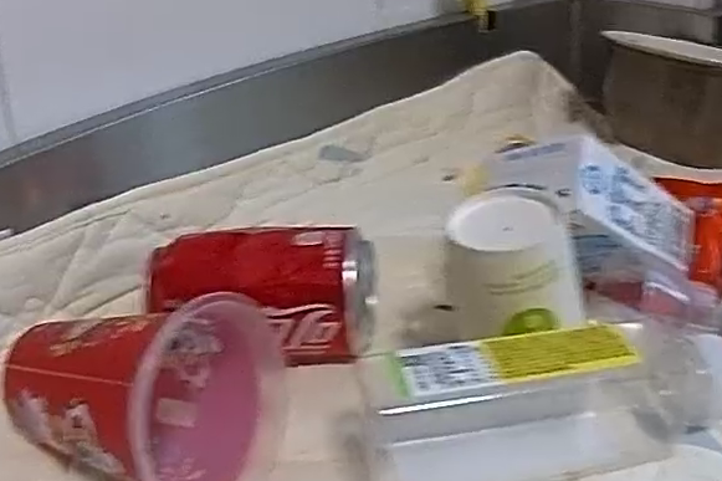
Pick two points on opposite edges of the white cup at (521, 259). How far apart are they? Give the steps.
True size ≈ 5.6 cm
Opposite edges: (443, 271), (573, 252)
Apparent size = sqrt((573 - 443)^2 + (271 - 252)^2) = 131 px
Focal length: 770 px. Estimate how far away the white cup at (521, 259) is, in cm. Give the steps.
Distance = focal length * true size / apparent size = 770 * 5.6 / 131 = 32.9 cm
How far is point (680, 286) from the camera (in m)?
0.398
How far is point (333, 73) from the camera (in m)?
0.541
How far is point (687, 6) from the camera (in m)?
0.739
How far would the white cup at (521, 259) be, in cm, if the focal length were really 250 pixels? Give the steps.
Distance = focal length * true size / apparent size = 250 * 5.6 / 131 = 10.7 cm
